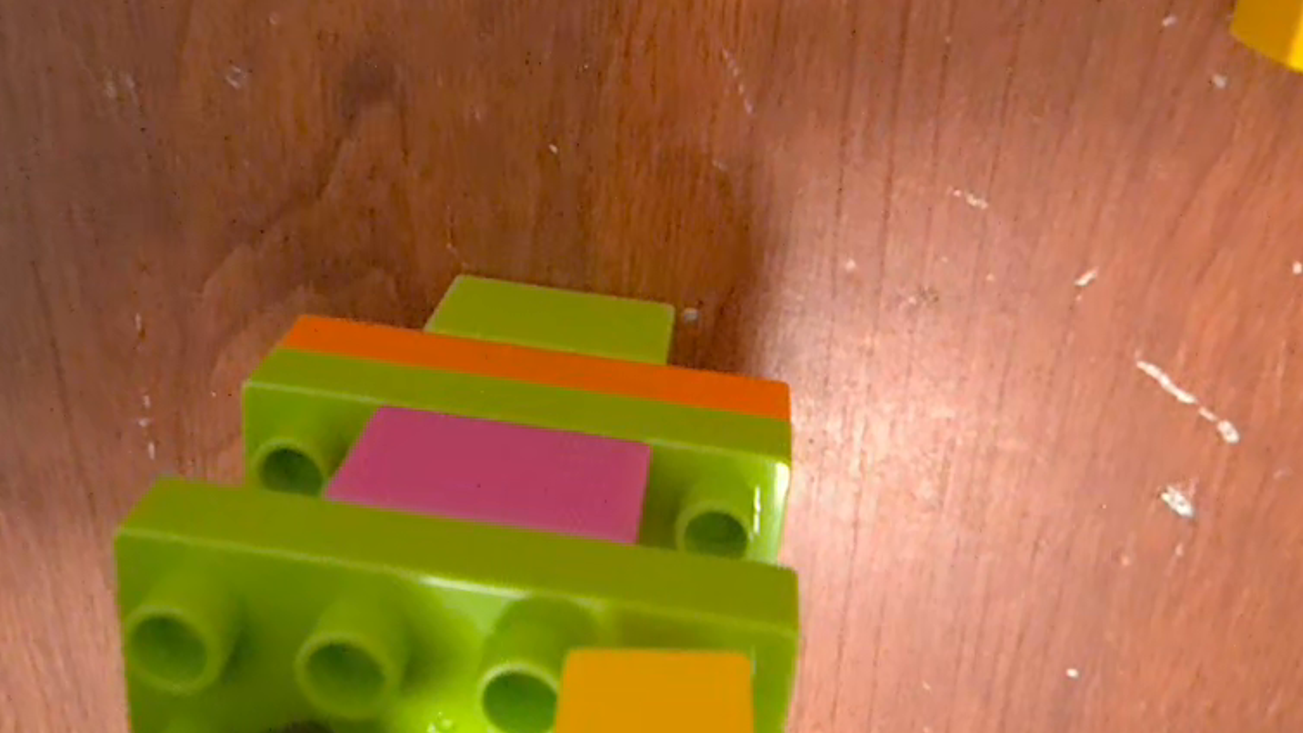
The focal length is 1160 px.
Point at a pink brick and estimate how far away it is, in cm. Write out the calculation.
Location: (451, 467)
Opposite edges: (351, 452), (642, 494)
Size in the image = √((642 − 351)² + (494 − 452)²) = 294 px
True size ≈ 3.0 cm
Depth = focal length × true size / size in the image = 1160 × 3.0 / 294 = 11.8 cm
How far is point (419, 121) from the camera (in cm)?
16.1
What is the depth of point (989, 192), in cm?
15.7
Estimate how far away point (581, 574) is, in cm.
10.5
